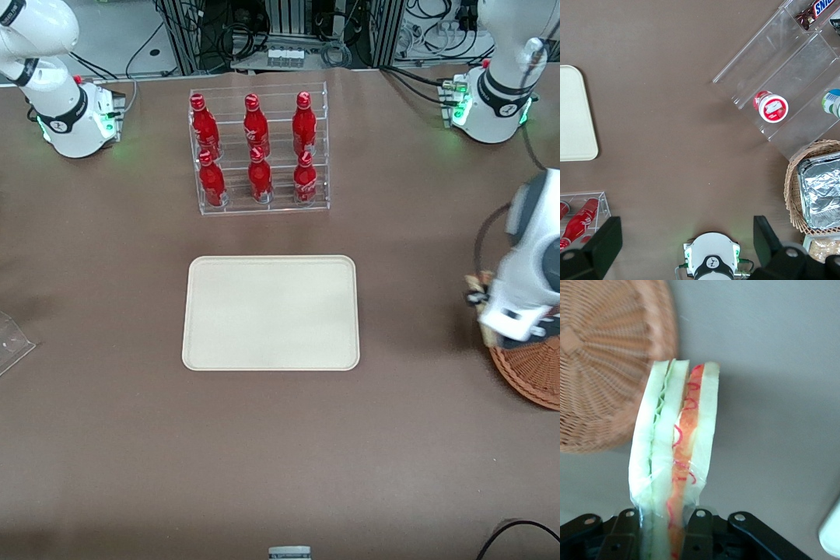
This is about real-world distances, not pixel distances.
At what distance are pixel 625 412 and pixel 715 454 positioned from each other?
5.54 inches

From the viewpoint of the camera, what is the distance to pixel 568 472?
1.262 feet

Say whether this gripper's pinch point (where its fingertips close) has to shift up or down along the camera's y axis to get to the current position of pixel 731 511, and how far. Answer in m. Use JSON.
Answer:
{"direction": "down", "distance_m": 0.092}

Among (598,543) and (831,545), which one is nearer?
(598,543)

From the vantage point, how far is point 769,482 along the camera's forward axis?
0.334 metres

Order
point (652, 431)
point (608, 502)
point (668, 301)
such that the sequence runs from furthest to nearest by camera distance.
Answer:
point (608, 502) > point (668, 301) > point (652, 431)

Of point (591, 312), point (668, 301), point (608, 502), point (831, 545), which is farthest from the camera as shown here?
point (608, 502)

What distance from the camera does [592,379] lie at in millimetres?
303

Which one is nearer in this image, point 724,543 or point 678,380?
point 724,543

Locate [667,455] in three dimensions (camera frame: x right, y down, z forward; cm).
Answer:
(-1.8, 2.0, 12.4)

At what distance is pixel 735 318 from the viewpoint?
0.264 m

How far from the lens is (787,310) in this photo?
0.256m

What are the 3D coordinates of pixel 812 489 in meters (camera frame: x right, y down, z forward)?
(0.159, 0.098, 0.328)

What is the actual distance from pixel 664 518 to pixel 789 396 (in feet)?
0.758

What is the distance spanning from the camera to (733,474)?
0.338 metres

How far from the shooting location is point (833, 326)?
0.255 meters

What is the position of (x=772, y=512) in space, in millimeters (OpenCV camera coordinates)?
(111, 142, 352)

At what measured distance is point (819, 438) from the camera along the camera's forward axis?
0.301 m

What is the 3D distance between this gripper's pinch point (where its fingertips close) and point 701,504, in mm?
222

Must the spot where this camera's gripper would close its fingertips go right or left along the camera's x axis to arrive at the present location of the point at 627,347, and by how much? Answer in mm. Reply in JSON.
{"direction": "left", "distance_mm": 70}

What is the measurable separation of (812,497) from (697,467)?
27.8cm

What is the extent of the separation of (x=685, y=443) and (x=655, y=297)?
176 mm

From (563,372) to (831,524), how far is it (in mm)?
444

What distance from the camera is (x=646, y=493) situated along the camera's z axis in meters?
0.117

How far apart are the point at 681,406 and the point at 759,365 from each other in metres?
0.173

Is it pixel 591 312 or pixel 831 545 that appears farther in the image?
pixel 831 545

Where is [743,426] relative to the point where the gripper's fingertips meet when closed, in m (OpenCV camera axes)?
(0.081, -0.046, 0.148)
